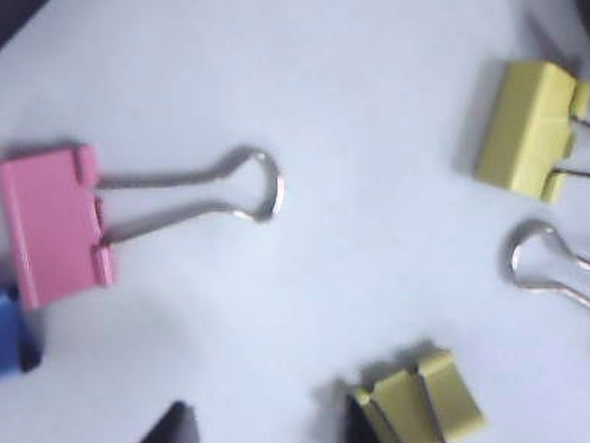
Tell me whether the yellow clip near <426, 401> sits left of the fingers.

no

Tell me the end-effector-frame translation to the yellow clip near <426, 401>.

right 1.0 inches, down 1.1 inches, forward 1.1 inches

